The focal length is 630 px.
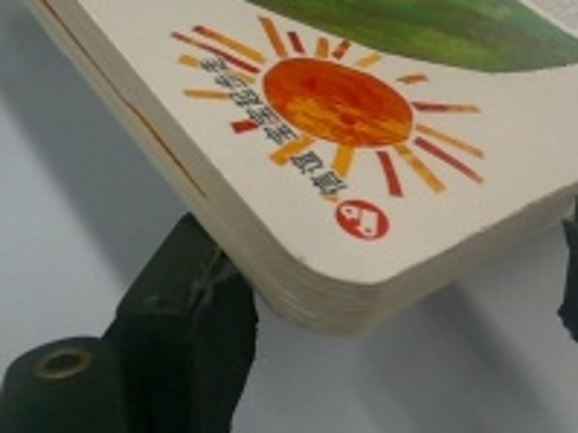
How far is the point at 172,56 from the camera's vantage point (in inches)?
3.77

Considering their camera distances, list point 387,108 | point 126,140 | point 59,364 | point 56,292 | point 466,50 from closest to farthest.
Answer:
point 59,364 < point 387,108 < point 466,50 < point 56,292 < point 126,140

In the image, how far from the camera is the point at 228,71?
9.6cm

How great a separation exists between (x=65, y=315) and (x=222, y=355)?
0.09 meters

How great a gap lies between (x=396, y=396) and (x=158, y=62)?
0.08m

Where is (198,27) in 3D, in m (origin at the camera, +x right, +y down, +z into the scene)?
(-0.014, -0.030, 0.102)

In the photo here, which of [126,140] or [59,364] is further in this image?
[126,140]

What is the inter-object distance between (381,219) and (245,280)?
0.02 m

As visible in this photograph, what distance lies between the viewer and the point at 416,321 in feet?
0.44

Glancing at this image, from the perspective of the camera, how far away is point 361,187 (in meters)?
0.08

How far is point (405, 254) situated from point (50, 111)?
13.9 centimetres

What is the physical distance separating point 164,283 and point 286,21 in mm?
59

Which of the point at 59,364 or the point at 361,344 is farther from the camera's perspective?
the point at 361,344

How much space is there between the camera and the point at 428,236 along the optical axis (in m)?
0.08

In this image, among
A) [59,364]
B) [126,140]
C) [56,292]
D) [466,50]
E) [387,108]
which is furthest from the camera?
[126,140]

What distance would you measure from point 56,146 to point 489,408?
0.13 metres

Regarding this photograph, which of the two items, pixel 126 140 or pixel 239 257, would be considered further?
pixel 126 140

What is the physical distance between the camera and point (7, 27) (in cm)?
20.8

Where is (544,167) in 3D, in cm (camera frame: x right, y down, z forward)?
(3.9, -0.8, 9.3)

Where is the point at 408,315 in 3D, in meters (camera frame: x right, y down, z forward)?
(0.026, 0.021, 0.135)

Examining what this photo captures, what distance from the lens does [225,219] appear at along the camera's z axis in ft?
0.28

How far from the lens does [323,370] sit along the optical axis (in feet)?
0.43

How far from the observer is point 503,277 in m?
0.14
